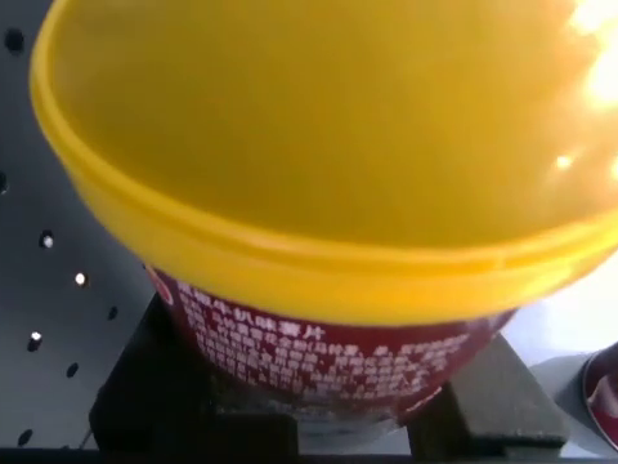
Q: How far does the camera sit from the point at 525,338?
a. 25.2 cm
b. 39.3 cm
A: a
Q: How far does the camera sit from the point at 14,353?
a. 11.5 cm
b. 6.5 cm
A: a
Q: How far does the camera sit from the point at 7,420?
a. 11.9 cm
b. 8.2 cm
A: a
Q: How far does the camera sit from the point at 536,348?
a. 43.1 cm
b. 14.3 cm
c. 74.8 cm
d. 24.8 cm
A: d
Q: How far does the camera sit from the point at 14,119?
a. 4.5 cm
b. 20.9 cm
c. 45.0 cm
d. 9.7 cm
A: d
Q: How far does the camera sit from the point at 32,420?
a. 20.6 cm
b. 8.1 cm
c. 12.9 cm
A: c
